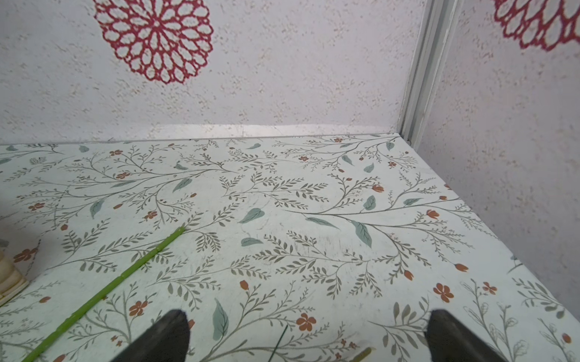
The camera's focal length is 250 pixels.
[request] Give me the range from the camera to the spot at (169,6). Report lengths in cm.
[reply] About 41.2cm
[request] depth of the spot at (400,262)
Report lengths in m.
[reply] About 0.248m
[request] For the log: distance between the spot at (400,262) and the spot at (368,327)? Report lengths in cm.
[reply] About 7.7cm
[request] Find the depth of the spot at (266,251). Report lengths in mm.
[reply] About 261mm
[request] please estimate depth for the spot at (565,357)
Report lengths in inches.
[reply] About 6.9in
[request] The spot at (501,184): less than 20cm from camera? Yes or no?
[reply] No
